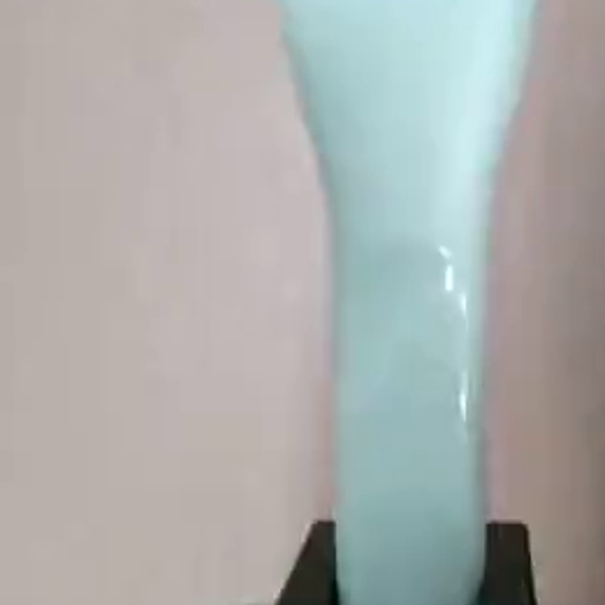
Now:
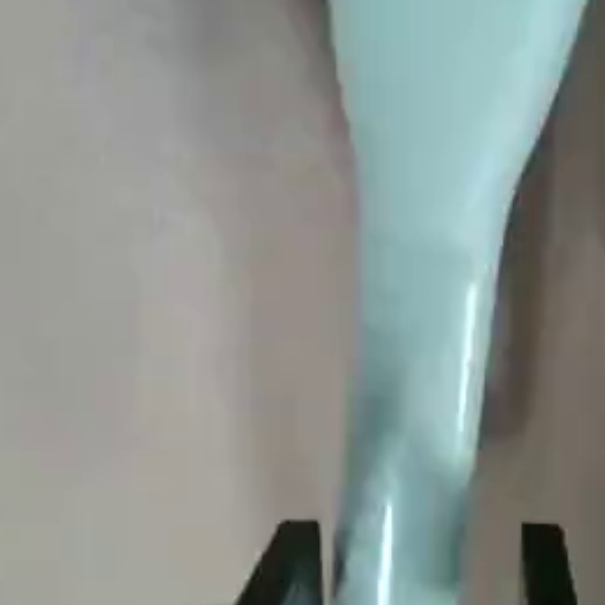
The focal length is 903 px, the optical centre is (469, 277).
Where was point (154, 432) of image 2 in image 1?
[58, 366]
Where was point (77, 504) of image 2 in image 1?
[4, 405]
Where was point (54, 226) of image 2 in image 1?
[32, 233]
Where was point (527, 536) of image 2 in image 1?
on the gripper
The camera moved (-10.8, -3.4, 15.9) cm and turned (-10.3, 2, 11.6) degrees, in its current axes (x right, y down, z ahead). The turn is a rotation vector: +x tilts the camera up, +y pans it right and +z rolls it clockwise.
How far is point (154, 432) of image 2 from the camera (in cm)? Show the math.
In image 1: (58, 366)
Lens distortion: small
Corrected for the turn = (58, 366) rotated by (10.3, -2, -11.6) degrees = (34, 289)
Disparity in y = 289 - 432 = -143 px
Pixels from centre = 289 - 277 = 12 px
Depth = (focal length * move down - pixels from centre * move ahead) / disparity = (903 * (-3.4) - 12 * 15.9) / (-143) = (-3070.2 - 190.8) / (-143) = -3261 / (-143) = 22.8 cm
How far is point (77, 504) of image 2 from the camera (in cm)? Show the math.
In image 1: (4, 405)
Lens distortion: small
Corrected for the turn = (4, 405) rotated by (10.3, -2, -11.6) degrees = (-8, 338)
Disparity in y = 338 - 504 = -166 px
Pixels from centre = 338 - 277 = 61 px
Depth = (focal length * move down - pixels from centre * move ahead) / disparity = (903 * (-3.4) - 61 * 15.9) / (-166) = (-3070.2 - 969.9) / (-166) = -4040.1 / (-166) = 24.3 cm
